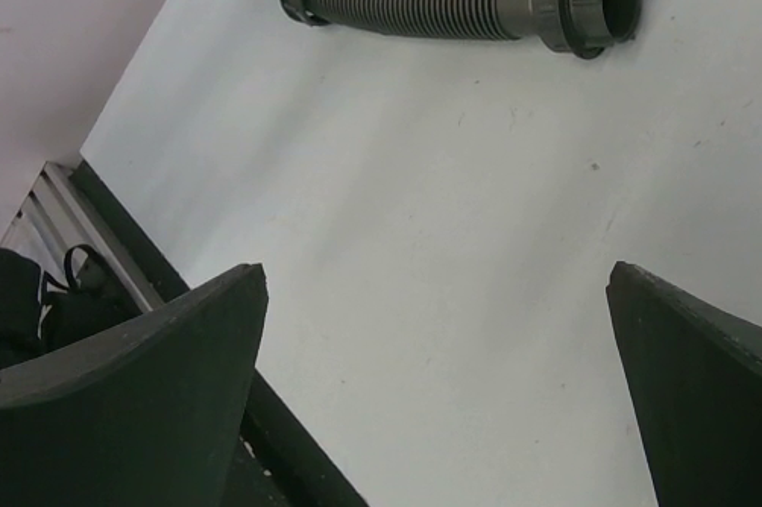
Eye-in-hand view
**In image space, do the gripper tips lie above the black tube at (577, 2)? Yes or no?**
No.

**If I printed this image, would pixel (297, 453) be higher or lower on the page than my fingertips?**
Lower.

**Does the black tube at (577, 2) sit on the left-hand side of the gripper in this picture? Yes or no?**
No.

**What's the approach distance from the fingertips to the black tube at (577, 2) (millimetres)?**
210

